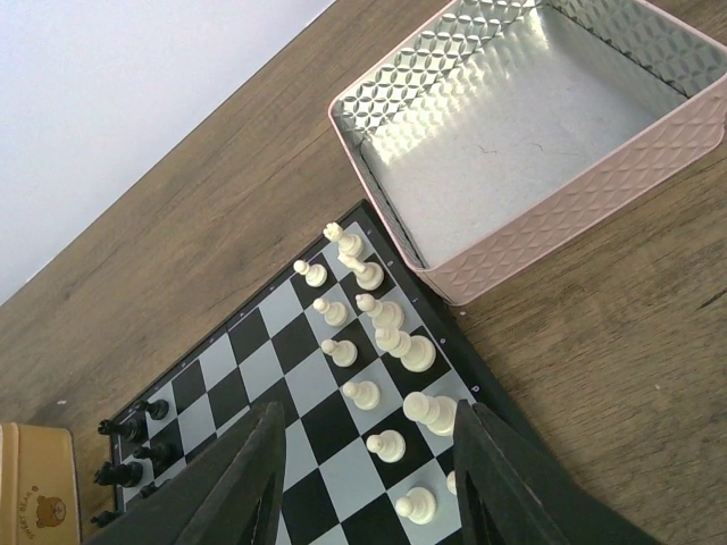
To be in line with the white chessmen @ (384, 312), the fingertips should slide 0.009 m to the right.
The straight-line distance between the gripper tips and the board @ (264, 357) is 0.221 m.
Right now, the pink embossed tin @ (516, 119) is 0.257 m from the gripper tips.
Counting only the direction the gripper points, the black pawn @ (157, 409) is ahead of the jaw tips by 0.179 m.
With respect to the gripper tips, the lateral displacement of the black pawn @ (157, 409) is 0.156 m to the left.
